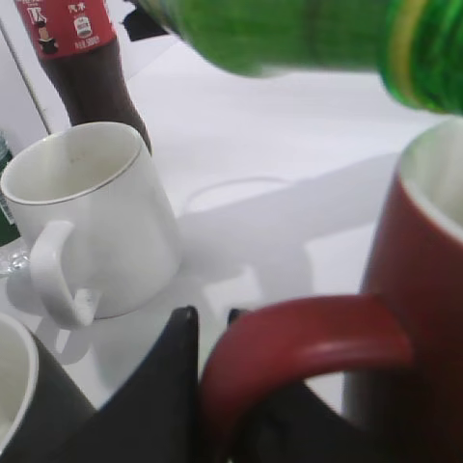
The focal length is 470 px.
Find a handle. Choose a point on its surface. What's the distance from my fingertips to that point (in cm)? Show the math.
Where the fingertips would meet: at (211, 355), depth ≈ 12.0 cm
Handle: at (70, 313), depth ≈ 23.5 cm
Ahead = object depth − fingertip depth = 23.5 − 12.0 = 11.5 cm
Right of the fingertips ≈ -6.7 cm
Down from the fingertips ≈ 1.3 cm
Total distance = √(ahead² + right² + down²) = √(11.5² + (-6.7)² + 1.3²) = 13.4 cm
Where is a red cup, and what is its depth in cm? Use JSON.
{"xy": [420, 342], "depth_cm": 7.0}
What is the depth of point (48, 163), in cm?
29.6
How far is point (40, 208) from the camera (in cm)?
23.7
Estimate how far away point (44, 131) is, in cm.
49.5
